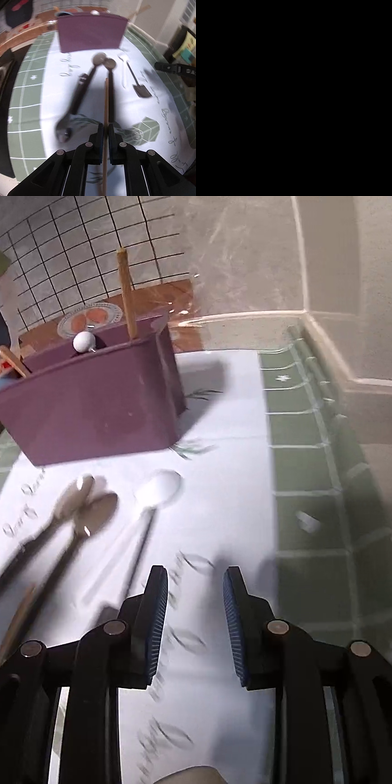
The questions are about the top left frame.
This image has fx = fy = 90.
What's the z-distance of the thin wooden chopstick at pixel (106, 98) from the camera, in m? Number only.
0.150

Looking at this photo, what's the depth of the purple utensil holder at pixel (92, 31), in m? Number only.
0.187

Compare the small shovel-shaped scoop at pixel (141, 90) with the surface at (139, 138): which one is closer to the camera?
surface at (139, 138)

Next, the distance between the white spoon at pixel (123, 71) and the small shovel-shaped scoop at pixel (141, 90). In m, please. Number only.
0.063

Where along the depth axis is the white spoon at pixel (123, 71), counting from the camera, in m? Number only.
0.208

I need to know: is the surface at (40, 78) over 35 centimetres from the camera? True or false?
False.

